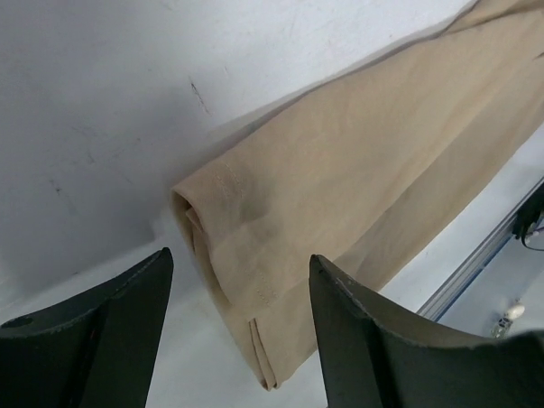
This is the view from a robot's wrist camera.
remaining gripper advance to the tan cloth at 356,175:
71 millimeters
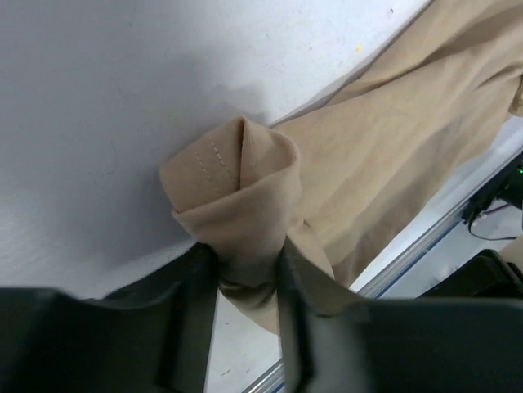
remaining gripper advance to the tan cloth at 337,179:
38 millimeters
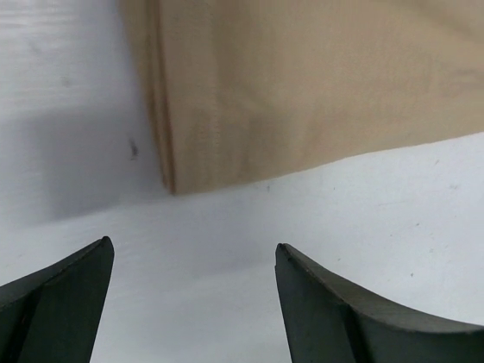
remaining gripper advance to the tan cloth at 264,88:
63 millimeters
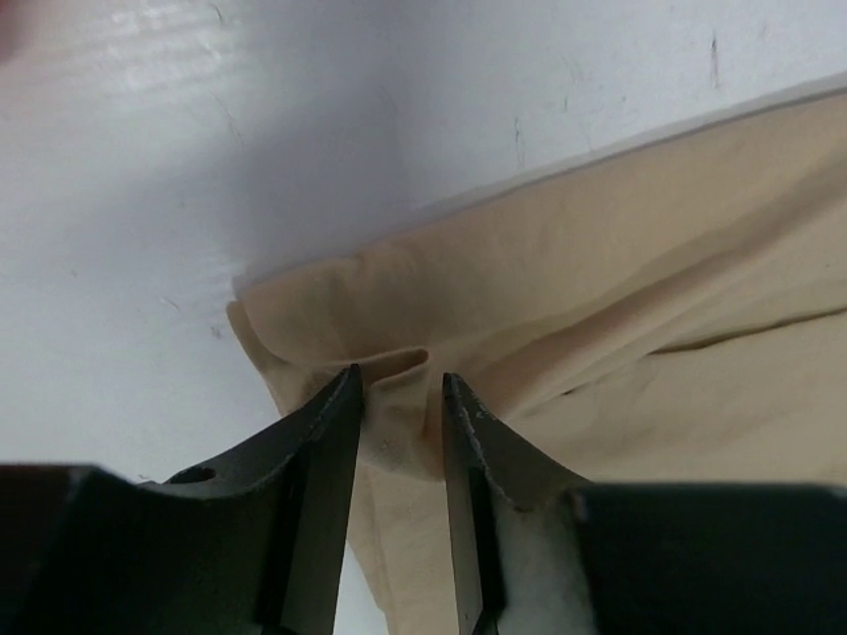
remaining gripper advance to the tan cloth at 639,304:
43 millimeters
